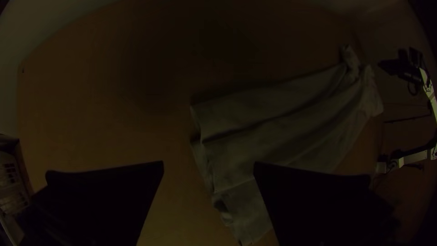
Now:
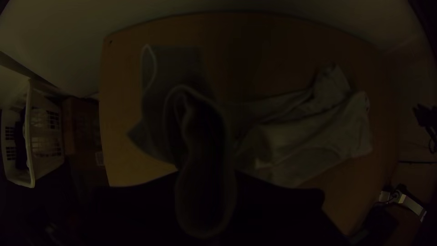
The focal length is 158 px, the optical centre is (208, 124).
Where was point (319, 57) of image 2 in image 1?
[296, 31]
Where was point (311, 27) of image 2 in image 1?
out of view
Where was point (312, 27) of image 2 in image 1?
out of view
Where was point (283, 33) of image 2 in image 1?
[245, 4]
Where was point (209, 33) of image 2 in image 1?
[136, 21]
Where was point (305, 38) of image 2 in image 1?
[274, 10]
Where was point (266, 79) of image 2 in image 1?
[234, 72]
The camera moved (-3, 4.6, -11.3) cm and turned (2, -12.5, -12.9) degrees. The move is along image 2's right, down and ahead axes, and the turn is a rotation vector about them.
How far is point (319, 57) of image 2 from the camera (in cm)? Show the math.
In image 1: (296, 31)
Lens distortion: too large to triangulate
Depth by eye: about 31.0 cm
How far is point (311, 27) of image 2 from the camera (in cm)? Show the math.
In image 1: out of view, so can't triangulate
Depth by eye: about 31.9 cm
